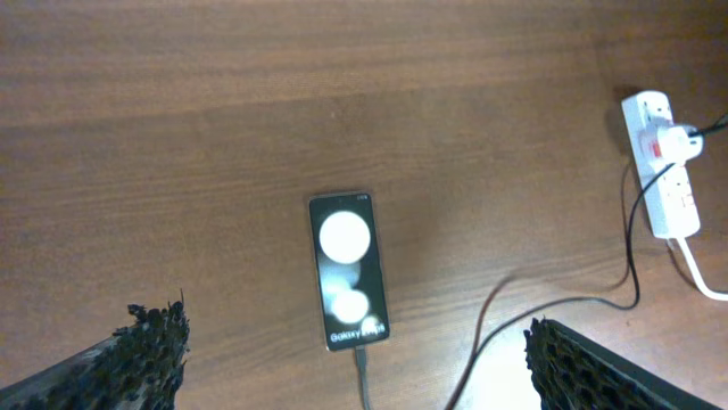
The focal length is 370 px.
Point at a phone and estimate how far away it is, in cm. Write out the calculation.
Position in the image: (342, 211)
Opposite edges: (339, 194), (359, 345)
Size in the image = sqrt((359 - 339)**2 + (345 - 194)**2) = 152 px
True size ~ 16.4 cm
Depth = focal length * true size / size in the image = 370 * 16.4 / 152 = 39.9 cm
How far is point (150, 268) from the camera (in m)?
0.36
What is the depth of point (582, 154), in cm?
50.9
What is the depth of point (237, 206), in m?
0.39
